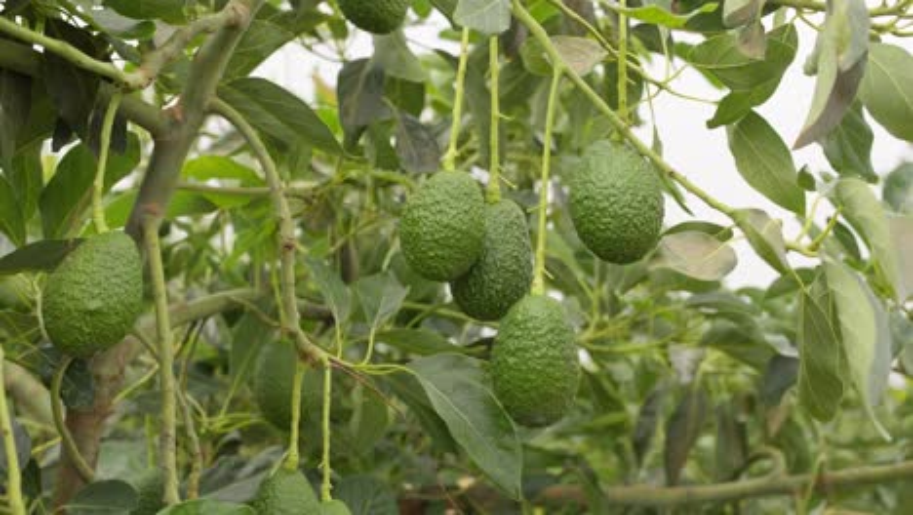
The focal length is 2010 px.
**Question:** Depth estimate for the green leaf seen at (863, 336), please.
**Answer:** 1.39 m

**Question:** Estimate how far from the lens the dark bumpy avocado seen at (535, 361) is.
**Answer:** 1.51 m

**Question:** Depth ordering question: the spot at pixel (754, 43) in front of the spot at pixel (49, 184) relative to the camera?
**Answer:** yes

